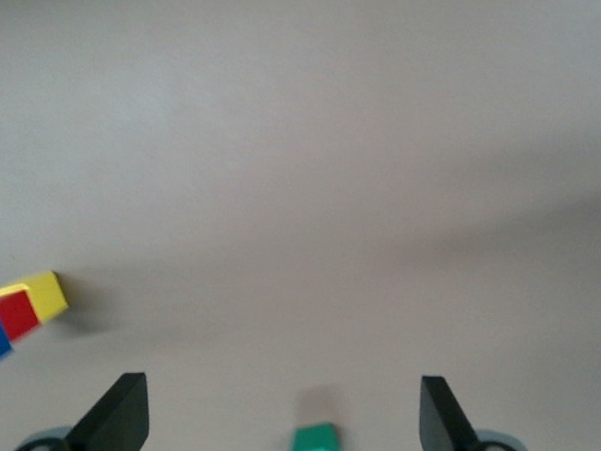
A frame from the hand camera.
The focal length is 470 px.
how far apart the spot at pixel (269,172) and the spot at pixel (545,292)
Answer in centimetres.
They're about 34.1 centimetres apart.
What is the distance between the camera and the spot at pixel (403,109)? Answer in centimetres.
Depth: 48.8 centimetres.
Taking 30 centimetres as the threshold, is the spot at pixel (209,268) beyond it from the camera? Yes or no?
Yes.
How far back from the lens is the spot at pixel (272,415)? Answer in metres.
That's 0.605 metres.
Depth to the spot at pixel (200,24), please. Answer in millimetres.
The camera is 495 millimetres from the spot at pixel (200,24).
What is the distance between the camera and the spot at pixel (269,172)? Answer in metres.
Estimated at 0.525 metres.
